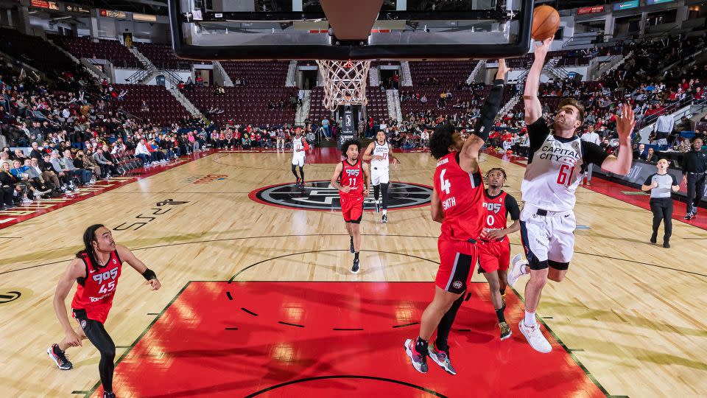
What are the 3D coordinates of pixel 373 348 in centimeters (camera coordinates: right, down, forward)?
(18, 138, 408)

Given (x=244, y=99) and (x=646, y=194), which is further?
(x=244, y=99)

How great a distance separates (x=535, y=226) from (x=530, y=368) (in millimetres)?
1201

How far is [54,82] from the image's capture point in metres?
24.1

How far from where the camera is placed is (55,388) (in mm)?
3516

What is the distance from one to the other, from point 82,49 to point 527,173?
34817 mm

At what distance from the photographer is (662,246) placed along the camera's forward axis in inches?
286

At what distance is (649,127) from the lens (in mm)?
18094

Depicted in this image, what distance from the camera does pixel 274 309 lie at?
4.87 m

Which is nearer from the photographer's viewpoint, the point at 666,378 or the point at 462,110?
the point at 666,378

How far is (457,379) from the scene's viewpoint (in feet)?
11.8

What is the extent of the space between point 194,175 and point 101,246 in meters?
12.0

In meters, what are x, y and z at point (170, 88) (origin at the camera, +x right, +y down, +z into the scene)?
(-12.72, -7.66, 30.77)

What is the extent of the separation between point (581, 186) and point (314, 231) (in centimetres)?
885

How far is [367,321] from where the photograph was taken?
4.59 m

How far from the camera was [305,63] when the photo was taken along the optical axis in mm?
35812

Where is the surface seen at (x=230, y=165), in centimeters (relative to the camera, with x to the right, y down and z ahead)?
(-481, -131, 1736)

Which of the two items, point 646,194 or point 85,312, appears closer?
point 85,312

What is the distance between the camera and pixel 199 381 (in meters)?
3.57

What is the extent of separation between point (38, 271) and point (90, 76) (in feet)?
86.0

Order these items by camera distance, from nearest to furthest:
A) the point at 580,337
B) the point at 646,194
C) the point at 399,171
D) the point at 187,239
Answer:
the point at 580,337, the point at 187,239, the point at 646,194, the point at 399,171

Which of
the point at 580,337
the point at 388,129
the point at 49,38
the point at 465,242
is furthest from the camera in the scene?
the point at 49,38

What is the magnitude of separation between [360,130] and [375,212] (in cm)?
1418
